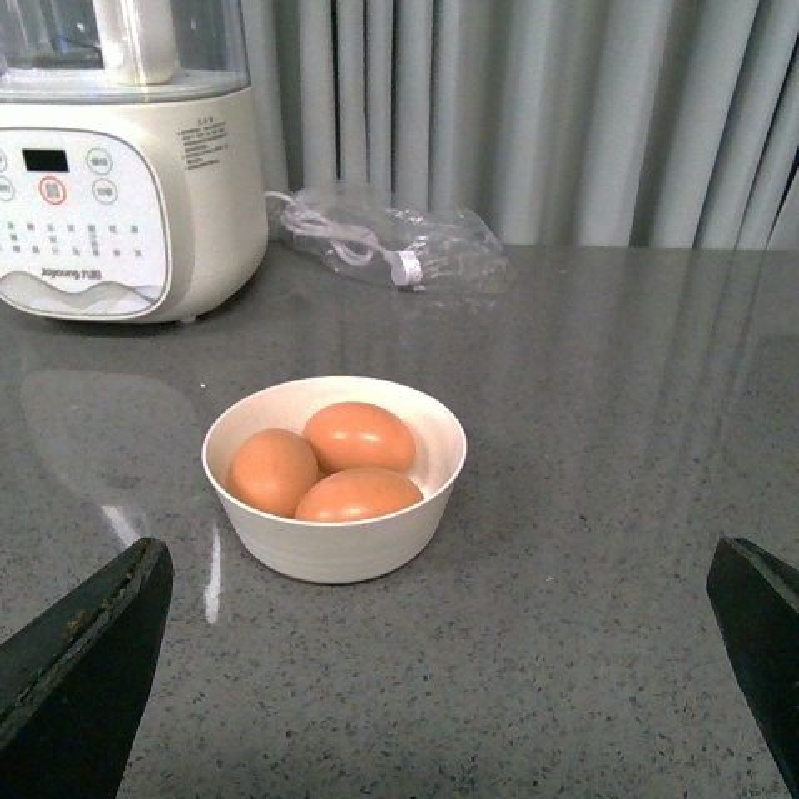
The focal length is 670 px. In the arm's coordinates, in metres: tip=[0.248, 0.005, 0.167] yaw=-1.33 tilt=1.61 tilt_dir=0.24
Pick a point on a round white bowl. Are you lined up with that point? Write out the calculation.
Round white bowl: pixel (342, 545)
Spot straight below the gripper: below the image
Offset right in the image: about -0.023 m
Offset up in the image: about 0.131 m
Image right, in the arm's axes = (cos(yaw), sin(yaw)) = (cos(-1.33), sin(-1.33)) = (0.238, -0.971)
Image up, in the arm's axes = (-sin(yaw), cos(yaw)) = (0.971, 0.238)
Move = offset right * image right + offset up * image up = -0.023 * (0.238, -0.971) + 0.131 * (0.971, 0.238) = (0.122, 0.054) m
Target = tip + move = (0.248, 0.005) + (0.122, 0.054) = (0.370, 0.059) m
Length of the move = sqrt(0.122^2 + 0.054^2) = 0.133 m
Lined up (within 0.02 m)? 0.133 >= 0.02, so no
